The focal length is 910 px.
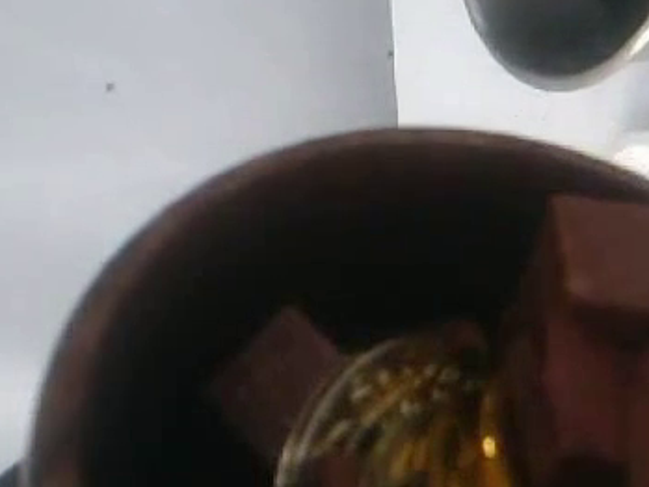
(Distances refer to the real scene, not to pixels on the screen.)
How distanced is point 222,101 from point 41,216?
118 mm

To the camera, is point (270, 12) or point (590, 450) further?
point (270, 12)

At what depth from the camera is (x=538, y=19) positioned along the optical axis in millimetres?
208

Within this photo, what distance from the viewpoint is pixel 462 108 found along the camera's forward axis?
1.657 feet

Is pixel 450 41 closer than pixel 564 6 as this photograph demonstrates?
No

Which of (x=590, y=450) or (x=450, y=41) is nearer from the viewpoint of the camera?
(x=590, y=450)

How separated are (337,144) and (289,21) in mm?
463

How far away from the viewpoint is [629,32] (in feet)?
0.569

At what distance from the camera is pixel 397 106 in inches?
22.74

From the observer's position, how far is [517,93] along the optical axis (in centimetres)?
44.9

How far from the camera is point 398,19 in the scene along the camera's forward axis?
549 mm

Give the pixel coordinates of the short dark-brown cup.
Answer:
[142,378]

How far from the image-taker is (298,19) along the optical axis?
55.0 centimetres

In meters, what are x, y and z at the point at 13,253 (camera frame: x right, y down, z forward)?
(-0.162, 0.005, 0.498)

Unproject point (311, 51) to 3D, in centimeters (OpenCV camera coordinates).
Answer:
(-0.8, -11.7, 55.7)

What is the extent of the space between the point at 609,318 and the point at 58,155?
45.4 cm

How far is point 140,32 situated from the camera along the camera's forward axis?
510 mm

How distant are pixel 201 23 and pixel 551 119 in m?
0.212
